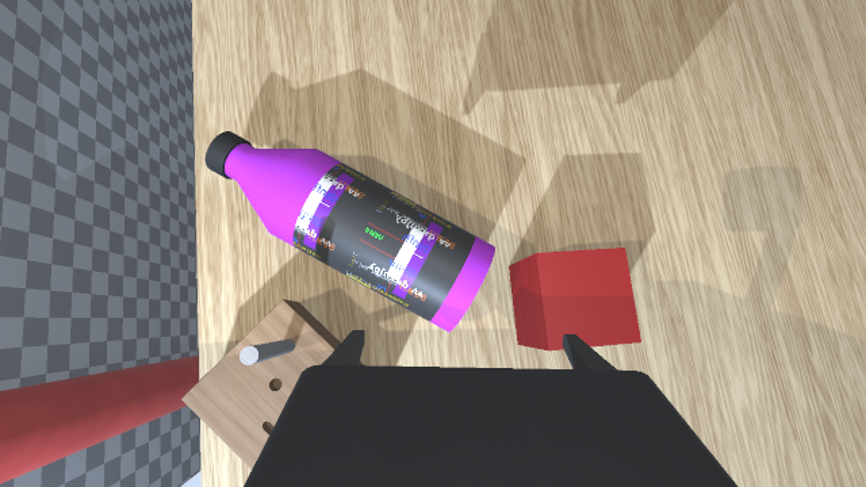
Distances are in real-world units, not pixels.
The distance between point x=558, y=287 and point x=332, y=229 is 14.5 cm.
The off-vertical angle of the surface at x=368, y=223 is 88 degrees.
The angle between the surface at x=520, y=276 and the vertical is 0 degrees.
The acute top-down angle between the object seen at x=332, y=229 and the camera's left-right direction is 28 degrees.
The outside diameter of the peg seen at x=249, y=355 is 0.8 cm.
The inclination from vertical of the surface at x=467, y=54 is 90 degrees.
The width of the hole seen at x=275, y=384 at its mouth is 0.7 cm.
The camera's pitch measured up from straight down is 13 degrees.
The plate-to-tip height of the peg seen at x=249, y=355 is 6.7 cm.
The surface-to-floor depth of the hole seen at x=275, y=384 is 0.9 cm.
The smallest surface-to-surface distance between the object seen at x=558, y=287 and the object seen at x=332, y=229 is 2.3 cm.
